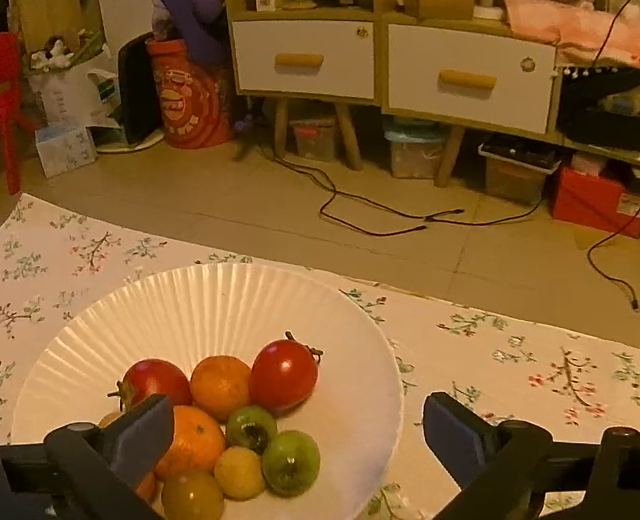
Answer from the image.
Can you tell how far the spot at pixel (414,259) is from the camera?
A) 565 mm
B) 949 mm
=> B)
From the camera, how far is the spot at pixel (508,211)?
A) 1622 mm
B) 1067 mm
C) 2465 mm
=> B)
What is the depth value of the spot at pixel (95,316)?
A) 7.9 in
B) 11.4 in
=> B)
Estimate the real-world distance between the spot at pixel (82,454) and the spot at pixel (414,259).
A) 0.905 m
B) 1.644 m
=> A)
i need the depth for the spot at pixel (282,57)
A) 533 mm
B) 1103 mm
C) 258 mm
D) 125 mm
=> B)
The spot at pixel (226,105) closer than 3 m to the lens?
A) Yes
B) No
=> A)
